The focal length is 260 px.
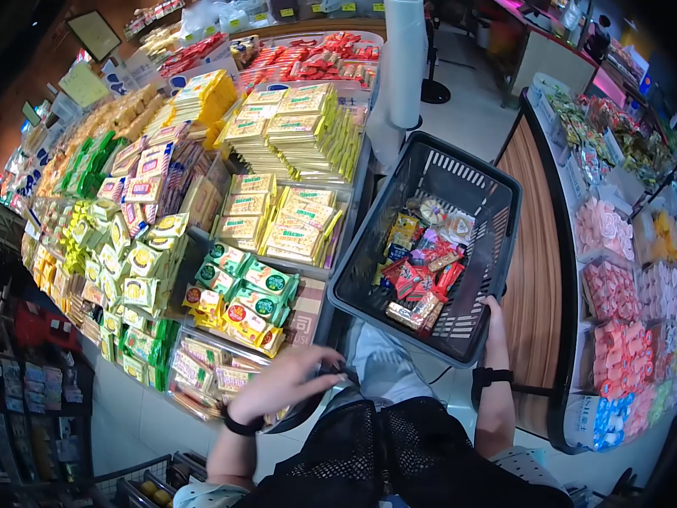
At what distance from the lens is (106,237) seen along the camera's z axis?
1.325ft

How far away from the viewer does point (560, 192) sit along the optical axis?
69.5 centimetres

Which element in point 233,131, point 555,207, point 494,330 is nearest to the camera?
point 494,330

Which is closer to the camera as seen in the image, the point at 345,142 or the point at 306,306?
the point at 306,306

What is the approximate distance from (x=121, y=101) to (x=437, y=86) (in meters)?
2.398

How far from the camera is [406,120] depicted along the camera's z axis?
51.6cm

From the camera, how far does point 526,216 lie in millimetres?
978

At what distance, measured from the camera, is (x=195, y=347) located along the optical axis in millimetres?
462

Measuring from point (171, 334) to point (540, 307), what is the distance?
119.5 cm

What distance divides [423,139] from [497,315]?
1.439 feet

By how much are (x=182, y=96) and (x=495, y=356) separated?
90.8 cm

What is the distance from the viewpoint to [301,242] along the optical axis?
51.9 cm

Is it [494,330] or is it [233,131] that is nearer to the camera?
[494,330]

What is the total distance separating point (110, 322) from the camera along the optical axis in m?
0.469

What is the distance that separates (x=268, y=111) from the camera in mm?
541

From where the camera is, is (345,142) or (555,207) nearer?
(345,142)

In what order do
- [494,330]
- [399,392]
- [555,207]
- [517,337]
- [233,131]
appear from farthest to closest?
[517,337] > [555,207] > [233,131] > [399,392] > [494,330]

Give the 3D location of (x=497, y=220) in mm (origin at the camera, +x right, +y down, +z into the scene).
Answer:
(406, -86, 569)

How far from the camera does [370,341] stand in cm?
58.3

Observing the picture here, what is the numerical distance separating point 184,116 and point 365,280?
0.676 m

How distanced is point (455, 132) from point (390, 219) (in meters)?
1.617

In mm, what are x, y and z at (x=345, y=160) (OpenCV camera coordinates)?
(18, -225, 599)

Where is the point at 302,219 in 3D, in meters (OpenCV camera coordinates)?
(-0.075, -0.073, 0.544)
